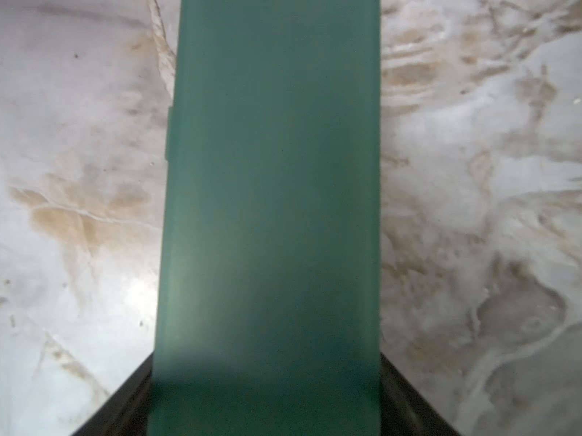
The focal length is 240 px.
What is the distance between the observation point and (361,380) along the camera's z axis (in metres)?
0.077

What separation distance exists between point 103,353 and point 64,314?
2.3cm

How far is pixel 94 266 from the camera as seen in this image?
95 millimetres

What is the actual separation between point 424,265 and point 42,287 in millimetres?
159

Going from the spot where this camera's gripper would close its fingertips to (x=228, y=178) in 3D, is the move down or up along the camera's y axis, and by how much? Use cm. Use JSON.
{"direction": "up", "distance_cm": 6.3}

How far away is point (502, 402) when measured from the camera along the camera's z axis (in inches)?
4.15

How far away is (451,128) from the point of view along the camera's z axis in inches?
4.49

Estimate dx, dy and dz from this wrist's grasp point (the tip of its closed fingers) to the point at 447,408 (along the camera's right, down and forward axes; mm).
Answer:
(70, 20, 8)

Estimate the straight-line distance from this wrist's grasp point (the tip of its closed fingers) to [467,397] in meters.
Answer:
0.080

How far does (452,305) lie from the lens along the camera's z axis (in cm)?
10.7

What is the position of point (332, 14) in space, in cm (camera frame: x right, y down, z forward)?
(1.4, -6.8, 8.9)

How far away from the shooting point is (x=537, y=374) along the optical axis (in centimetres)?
10.8

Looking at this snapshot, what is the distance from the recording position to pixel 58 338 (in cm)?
9.1

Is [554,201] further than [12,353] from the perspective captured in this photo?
Yes

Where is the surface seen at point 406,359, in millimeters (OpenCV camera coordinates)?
(46, 53, 103)

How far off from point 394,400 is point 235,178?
7.8cm

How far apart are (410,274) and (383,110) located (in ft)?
0.217

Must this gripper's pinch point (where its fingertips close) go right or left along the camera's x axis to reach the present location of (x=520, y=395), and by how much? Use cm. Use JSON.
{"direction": "right", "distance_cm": 9.9}

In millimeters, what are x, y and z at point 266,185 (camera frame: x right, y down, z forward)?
(-8, -10, 81)

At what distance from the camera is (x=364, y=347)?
0.257 feet

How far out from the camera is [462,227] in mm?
110

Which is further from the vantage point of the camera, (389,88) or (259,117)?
(389,88)

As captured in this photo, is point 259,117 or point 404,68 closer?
point 259,117

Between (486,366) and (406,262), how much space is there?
0.159 ft

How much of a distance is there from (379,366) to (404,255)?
4.4 centimetres
